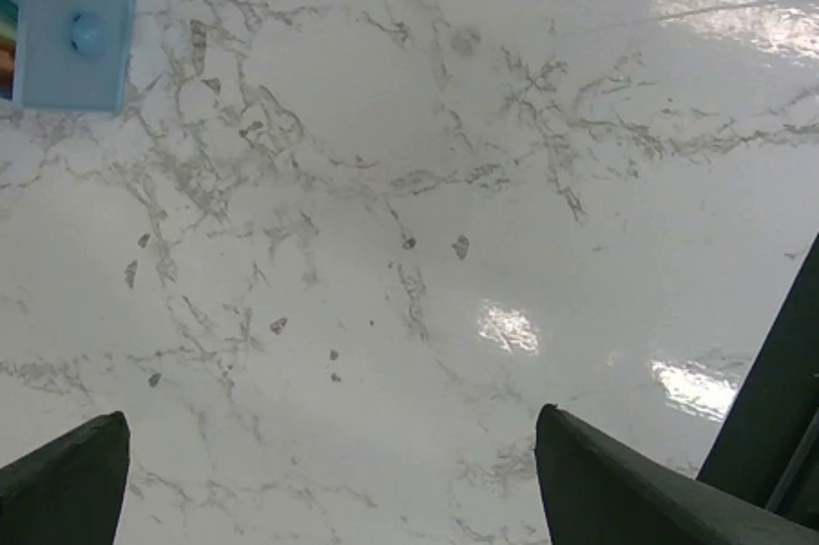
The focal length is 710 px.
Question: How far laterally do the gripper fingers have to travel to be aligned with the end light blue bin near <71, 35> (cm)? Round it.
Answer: 13 centimetres left

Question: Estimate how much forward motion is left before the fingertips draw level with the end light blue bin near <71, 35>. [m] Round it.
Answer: 0.25 metres

